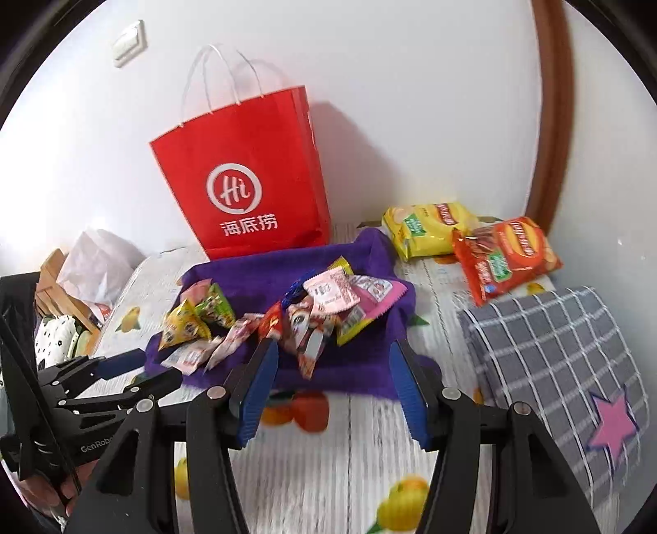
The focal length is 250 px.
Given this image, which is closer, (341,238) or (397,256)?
(397,256)

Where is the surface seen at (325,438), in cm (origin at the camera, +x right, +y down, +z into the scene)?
(-0.9, 16.6, 22.8)

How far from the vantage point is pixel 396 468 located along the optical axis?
0.635 ft

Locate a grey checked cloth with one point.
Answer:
(550, 348)

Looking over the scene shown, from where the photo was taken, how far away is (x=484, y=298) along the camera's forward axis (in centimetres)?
29.9

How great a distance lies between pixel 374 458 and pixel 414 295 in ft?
0.629

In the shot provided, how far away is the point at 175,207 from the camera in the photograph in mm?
473

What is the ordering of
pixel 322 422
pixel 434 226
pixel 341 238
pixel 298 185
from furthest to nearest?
pixel 341 238, pixel 434 226, pixel 298 185, pixel 322 422

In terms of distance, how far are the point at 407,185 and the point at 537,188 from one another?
12.35 inches

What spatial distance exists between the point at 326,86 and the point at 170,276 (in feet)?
1.584

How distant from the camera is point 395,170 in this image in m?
0.428

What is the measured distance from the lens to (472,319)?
0.269 metres

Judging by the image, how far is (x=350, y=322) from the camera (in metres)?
0.281

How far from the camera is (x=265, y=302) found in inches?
14.55

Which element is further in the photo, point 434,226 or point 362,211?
point 362,211

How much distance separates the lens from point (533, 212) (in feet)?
1.413

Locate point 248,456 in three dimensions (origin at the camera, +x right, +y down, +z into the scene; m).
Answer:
(-0.093, 0.194, 0.216)

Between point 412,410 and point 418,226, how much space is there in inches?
13.43

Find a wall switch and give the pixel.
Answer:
(131,42)
